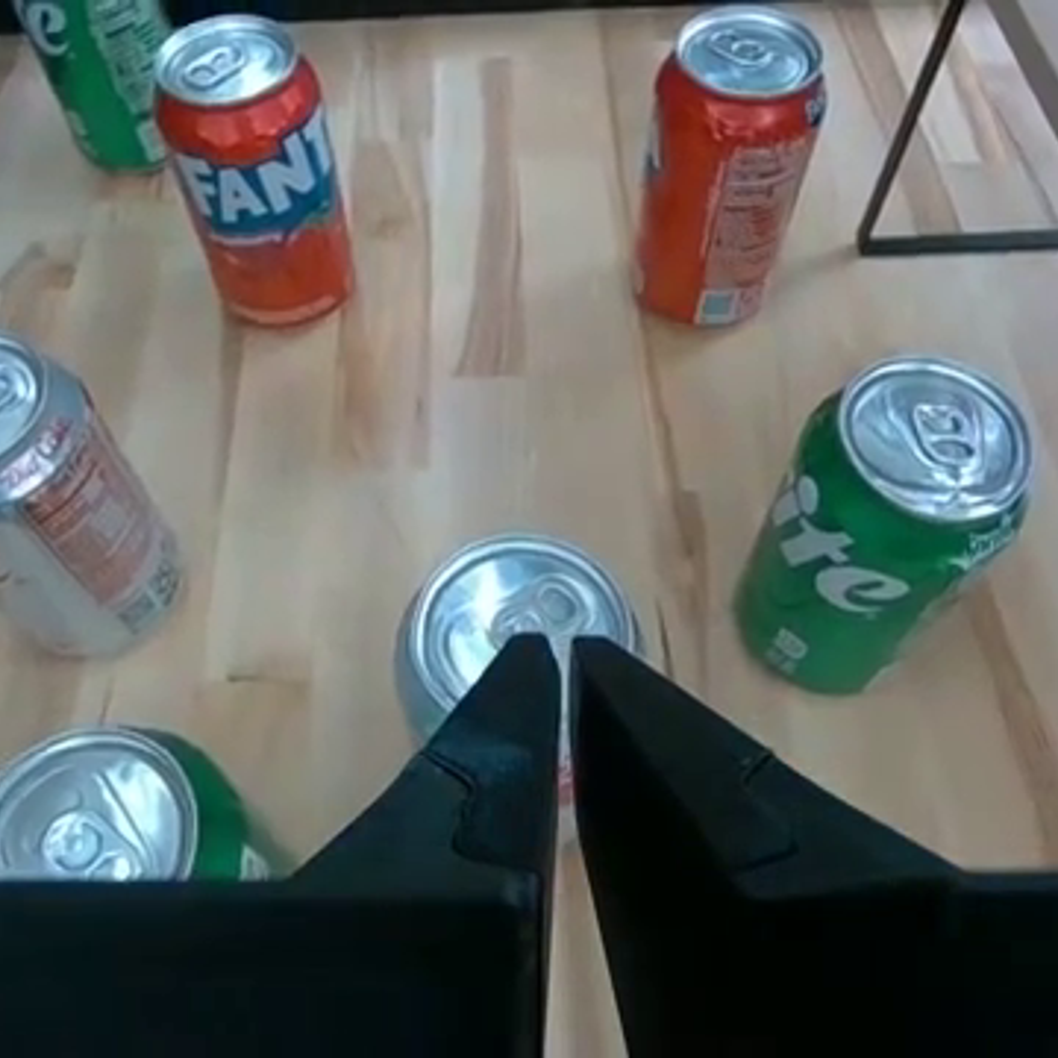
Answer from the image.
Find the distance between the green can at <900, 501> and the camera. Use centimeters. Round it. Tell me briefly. About 25cm from the camera.
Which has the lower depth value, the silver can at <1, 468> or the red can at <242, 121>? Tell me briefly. The silver can, it seems.
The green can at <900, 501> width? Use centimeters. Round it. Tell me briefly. Somewhere near 6cm.
